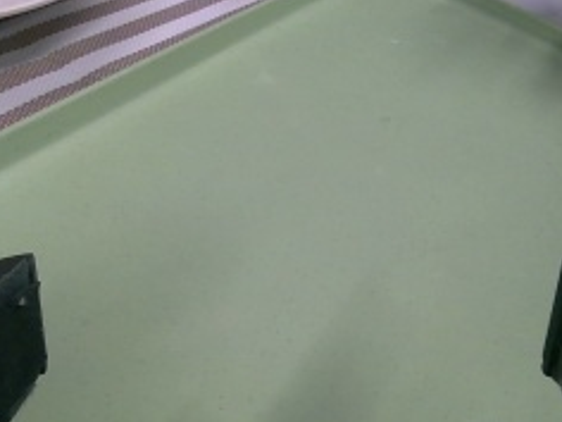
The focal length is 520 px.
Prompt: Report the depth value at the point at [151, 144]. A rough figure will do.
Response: Approximately 21 cm.

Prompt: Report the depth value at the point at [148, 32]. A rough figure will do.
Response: Approximately 26 cm.

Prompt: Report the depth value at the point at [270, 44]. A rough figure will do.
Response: Approximately 27 cm.

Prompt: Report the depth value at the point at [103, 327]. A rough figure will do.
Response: Approximately 15 cm.

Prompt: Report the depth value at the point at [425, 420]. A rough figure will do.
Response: Approximately 15 cm.

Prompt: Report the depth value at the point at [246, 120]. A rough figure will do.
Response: Approximately 23 cm.

